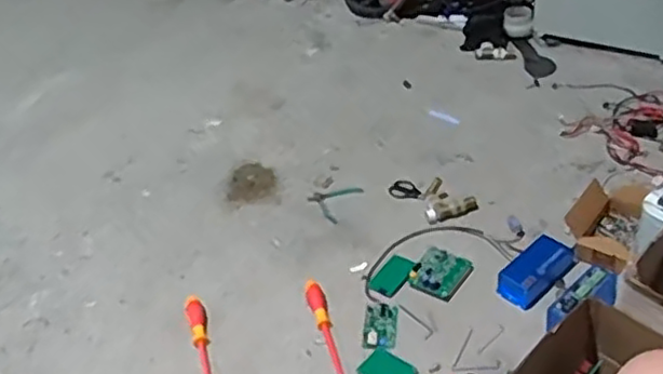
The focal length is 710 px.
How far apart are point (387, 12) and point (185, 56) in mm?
641

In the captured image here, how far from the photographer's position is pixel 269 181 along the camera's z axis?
1.75 metres

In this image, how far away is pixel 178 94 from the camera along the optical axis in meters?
2.09

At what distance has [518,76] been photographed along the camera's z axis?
1.88 metres

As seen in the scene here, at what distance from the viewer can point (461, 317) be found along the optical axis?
1.34 meters

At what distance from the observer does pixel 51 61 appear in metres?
2.33

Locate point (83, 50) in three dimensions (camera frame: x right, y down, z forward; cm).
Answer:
(-76.8, -43.0, 234.0)

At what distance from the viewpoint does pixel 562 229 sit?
1.46 metres

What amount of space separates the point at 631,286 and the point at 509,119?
869 millimetres

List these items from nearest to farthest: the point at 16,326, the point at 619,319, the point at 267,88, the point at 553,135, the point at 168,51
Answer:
1. the point at 619,319
2. the point at 16,326
3. the point at 553,135
4. the point at 267,88
5. the point at 168,51

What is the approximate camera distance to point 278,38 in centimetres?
228.3

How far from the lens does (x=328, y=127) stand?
1.88 metres

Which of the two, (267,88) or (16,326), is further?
(267,88)

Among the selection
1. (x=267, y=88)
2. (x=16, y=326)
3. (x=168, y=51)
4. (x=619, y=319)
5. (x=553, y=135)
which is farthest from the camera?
(x=168, y=51)

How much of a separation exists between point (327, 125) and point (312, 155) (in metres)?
0.11

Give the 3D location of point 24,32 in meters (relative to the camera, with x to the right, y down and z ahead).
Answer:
(-1.027, -0.523, 2.546)

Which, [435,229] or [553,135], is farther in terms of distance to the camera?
[553,135]

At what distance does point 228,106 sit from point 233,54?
0.938 ft

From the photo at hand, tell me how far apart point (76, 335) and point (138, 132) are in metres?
0.67

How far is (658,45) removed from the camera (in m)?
1.84

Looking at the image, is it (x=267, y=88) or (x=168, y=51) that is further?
(x=168, y=51)

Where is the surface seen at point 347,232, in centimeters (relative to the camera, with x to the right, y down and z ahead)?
(3.6, 9.9, 156.1)

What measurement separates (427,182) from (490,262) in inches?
11.52
